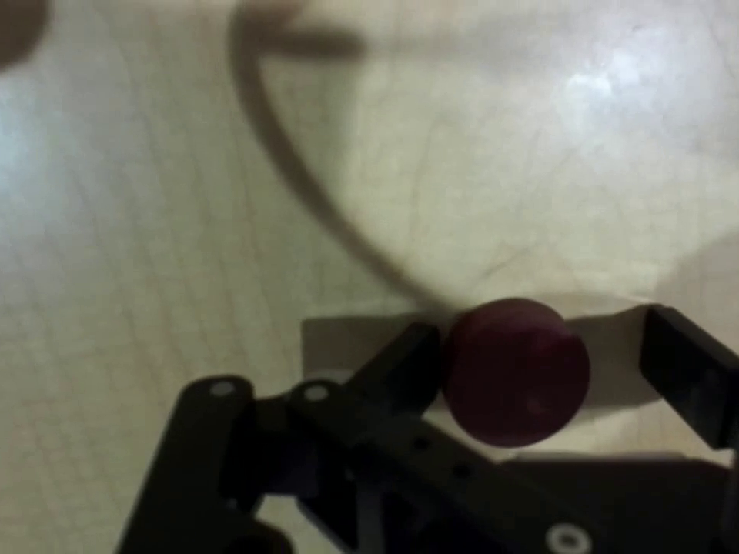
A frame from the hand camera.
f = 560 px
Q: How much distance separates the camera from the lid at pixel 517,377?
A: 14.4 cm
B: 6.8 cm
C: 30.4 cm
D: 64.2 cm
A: A: 14.4 cm
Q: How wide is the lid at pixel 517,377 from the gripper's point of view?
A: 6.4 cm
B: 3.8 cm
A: B: 3.8 cm
